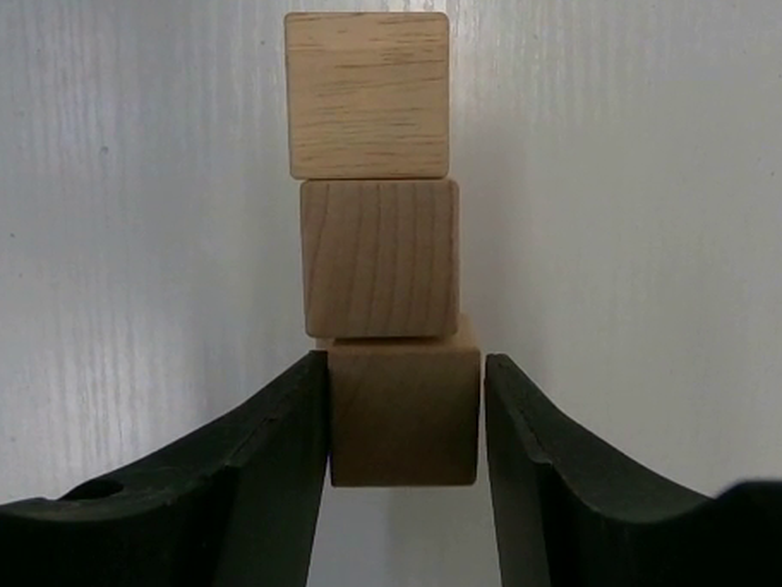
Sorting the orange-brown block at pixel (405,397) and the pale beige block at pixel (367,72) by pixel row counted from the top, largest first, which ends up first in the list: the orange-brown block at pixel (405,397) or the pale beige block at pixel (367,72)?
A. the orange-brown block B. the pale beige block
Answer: A. the orange-brown block
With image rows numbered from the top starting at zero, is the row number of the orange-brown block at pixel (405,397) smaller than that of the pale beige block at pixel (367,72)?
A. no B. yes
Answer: A. no
